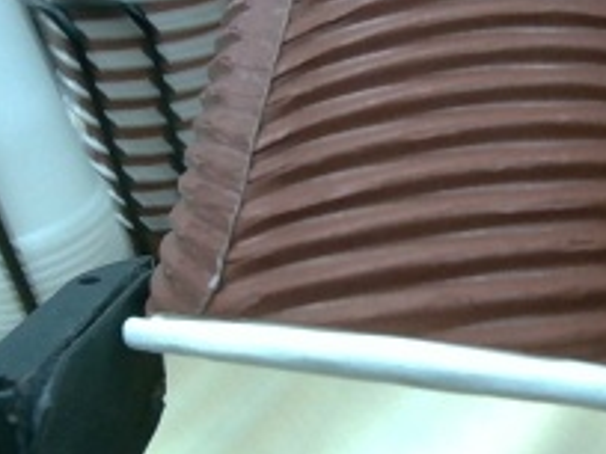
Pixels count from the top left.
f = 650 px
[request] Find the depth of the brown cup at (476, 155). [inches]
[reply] 2.5
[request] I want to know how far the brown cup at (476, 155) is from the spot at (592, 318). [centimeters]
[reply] 1.9
